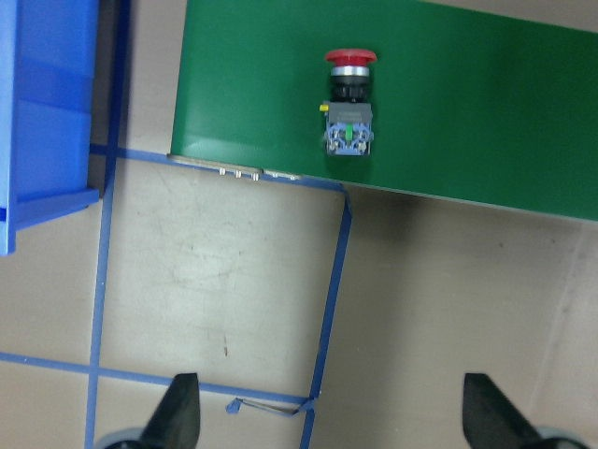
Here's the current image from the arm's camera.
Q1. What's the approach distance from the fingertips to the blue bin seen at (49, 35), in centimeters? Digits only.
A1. 19.0

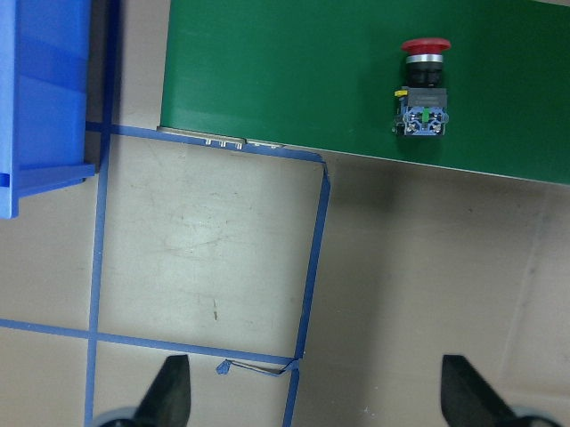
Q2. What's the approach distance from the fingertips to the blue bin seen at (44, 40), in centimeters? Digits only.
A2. 20.1

